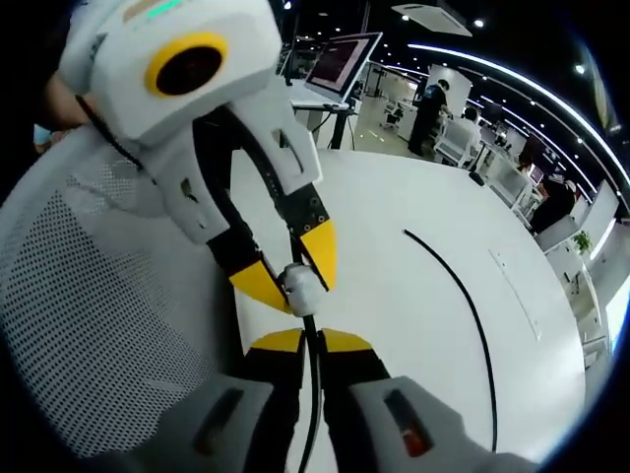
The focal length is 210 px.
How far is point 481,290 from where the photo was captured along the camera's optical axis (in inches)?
12.02

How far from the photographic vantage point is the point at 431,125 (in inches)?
103.56

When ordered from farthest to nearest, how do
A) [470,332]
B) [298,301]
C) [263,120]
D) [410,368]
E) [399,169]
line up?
1. [399,169]
2. [470,332]
3. [410,368]
4. [298,301]
5. [263,120]

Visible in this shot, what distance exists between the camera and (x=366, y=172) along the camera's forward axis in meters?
0.51

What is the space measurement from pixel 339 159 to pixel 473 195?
0.56 m

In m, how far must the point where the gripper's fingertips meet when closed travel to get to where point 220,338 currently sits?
0.14

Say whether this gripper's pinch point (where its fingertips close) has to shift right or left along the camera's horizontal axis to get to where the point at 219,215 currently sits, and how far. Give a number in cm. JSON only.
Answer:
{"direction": "left", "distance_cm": 5.2}

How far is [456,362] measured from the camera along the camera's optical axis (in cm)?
20.6

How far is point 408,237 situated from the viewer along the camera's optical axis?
1.192 feet

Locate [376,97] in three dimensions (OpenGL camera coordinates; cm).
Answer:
(166.4, 387.5, -456.1)

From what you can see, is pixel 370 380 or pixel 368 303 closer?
pixel 370 380

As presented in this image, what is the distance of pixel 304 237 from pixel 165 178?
80 millimetres

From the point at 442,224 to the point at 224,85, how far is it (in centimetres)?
49.6

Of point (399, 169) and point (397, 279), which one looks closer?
point (397, 279)

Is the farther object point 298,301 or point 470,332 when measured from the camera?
point 470,332

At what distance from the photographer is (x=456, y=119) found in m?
2.00

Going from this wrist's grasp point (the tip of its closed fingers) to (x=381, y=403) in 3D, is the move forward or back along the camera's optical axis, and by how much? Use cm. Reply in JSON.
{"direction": "back", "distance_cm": 7.8}

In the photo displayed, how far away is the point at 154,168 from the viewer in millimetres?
72

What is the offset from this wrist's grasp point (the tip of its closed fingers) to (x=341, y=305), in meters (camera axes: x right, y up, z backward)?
(0.028, -0.022, -0.124)

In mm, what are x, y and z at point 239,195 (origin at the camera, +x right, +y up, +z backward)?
(-140, 79, -359)

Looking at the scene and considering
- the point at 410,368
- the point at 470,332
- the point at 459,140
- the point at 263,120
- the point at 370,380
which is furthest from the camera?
the point at 459,140

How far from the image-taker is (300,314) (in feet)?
0.38

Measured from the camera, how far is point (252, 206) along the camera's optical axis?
34.5cm

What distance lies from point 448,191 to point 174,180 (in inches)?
28.05

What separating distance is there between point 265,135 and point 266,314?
0.641ft

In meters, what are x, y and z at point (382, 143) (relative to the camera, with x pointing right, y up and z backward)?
(1.147, 1.639, -3.184)

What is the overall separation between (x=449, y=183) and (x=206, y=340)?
0.81m
